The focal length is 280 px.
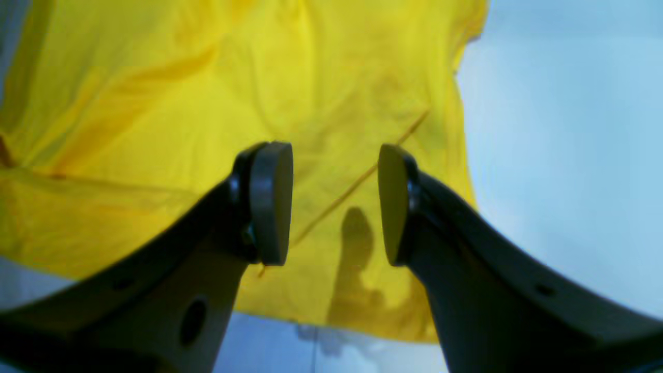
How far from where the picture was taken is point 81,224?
1.040ft

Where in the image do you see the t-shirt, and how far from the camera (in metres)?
(155,103), 0.313 metres

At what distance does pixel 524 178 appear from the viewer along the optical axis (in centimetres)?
20.3

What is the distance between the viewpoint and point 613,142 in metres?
0.191

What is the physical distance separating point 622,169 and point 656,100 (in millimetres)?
51

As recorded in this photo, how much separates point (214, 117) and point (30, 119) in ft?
0.967

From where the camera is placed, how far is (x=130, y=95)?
0.324 m

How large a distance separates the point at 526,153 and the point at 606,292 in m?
0.103

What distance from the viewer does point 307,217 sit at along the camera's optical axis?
246 mm

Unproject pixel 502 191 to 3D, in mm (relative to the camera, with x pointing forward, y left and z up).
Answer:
(207, -124, -3)

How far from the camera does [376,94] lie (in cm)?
24.1

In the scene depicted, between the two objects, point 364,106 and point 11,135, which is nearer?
point 364,106

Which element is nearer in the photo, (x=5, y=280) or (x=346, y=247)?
(x=346, y=247)

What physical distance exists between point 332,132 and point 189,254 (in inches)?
7.70

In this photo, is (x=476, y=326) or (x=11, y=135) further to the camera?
(x=11, y=135)

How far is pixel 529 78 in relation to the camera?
0.210 metres

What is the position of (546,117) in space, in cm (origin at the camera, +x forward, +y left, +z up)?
(20.4, -15.5, 5.0)

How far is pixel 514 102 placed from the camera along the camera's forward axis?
211 millimetres
